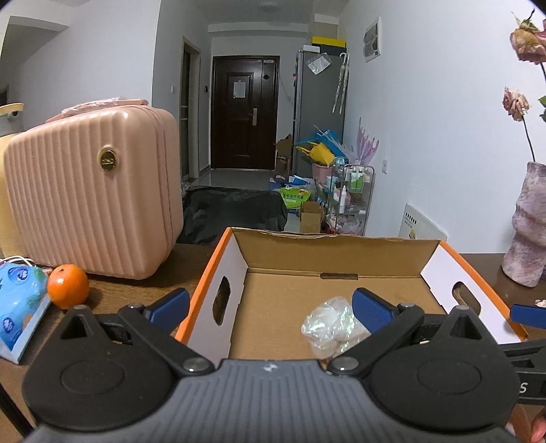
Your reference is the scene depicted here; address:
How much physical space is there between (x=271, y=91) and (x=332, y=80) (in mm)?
1919

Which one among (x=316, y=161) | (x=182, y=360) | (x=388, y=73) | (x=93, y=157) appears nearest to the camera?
(x=182, y=360)

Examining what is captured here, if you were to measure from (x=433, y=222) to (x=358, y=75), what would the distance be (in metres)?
1.744

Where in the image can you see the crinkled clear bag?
(332, 322)

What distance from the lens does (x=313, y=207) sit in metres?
2.171

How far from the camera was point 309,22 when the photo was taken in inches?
118.88

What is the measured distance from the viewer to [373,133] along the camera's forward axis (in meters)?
1.789

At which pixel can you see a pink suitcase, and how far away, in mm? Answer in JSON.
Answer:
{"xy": [92, 191], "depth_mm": 254}

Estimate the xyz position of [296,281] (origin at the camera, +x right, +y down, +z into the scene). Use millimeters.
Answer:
(35, 76, 355)

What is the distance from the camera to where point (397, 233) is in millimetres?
1402

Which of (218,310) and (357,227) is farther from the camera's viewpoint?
(357,227)

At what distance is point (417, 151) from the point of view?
45.77 inches

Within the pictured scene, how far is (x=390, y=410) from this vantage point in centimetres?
4.0

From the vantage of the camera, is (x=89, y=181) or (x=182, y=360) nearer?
(x=182, y=360)

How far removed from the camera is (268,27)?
10.793 feet

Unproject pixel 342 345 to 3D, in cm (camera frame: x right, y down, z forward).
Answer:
(6.2, 10.3, 20.2)

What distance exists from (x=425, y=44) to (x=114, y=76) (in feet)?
8.904

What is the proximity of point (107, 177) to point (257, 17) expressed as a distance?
4344mm

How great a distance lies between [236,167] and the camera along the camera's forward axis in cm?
464.6
